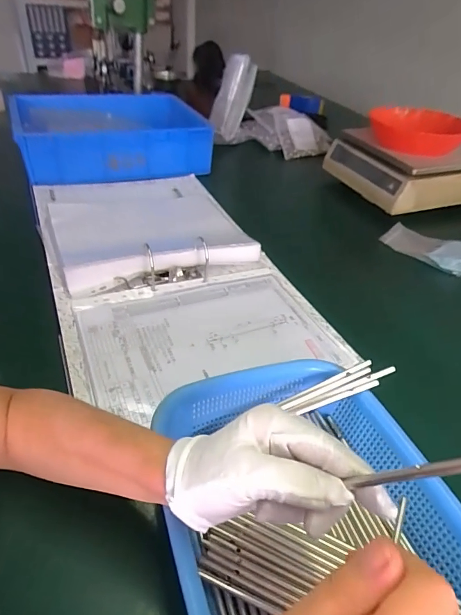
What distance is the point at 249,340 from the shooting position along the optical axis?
0.517 meters

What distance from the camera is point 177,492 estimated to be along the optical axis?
8.90 inches

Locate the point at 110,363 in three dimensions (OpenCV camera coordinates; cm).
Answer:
(-13.9, 6.5, 45.7)

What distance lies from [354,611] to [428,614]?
0.025 metres

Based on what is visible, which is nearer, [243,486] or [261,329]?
[243,486]

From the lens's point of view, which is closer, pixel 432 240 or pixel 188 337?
pixel 188 337

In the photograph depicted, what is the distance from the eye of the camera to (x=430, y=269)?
710 mm

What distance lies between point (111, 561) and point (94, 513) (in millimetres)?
42

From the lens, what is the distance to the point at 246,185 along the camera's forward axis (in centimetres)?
113.7

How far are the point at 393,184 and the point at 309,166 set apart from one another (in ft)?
1.060

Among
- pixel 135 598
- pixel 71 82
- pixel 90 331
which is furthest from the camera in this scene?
pixel 71 82

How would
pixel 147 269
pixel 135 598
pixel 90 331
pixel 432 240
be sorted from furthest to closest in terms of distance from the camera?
1. pixel 432 240
2. pixel 147 269
3. pixel 90 331
4. pixel 135 598

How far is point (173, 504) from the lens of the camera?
223mm

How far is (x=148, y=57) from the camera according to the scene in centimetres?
131.4

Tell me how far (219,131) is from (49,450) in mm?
921

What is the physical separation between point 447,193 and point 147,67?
105.8 cm

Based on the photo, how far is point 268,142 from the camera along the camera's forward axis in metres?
1.061

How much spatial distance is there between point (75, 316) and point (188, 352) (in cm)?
15.5

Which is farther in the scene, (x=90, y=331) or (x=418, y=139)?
(x=418, y=139)

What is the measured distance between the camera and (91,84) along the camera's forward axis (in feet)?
3.736

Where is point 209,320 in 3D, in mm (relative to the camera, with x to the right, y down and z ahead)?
(-28, 17, 538)

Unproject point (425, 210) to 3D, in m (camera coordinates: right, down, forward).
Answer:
(0.408, -0.201, 0.843)

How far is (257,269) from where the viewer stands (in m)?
0.638
